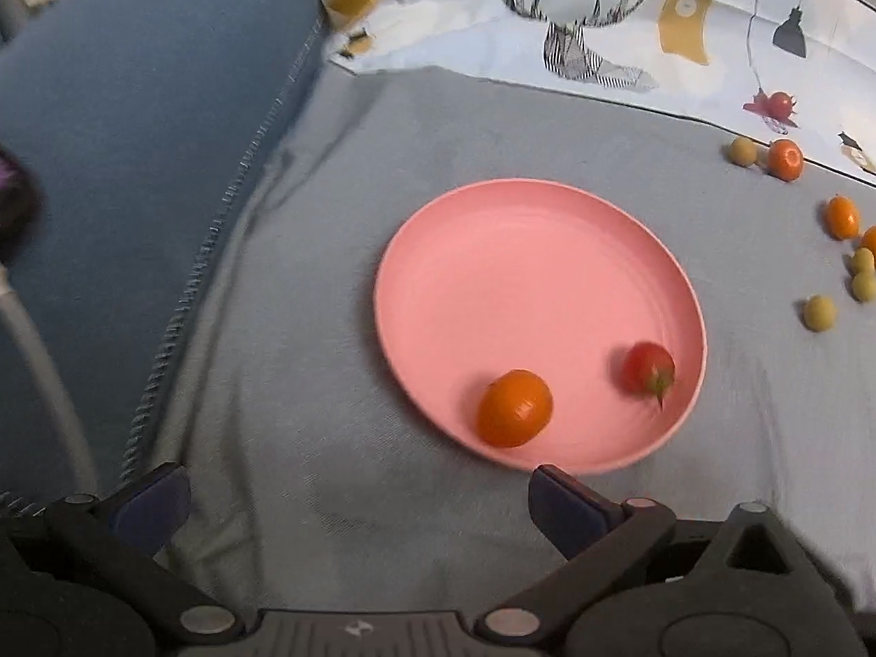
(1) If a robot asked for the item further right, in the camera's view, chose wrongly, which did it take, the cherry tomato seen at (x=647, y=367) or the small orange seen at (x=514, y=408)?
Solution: The small orange.
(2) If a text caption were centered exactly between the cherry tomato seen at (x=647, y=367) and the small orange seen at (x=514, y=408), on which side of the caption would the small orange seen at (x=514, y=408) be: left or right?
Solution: Left.
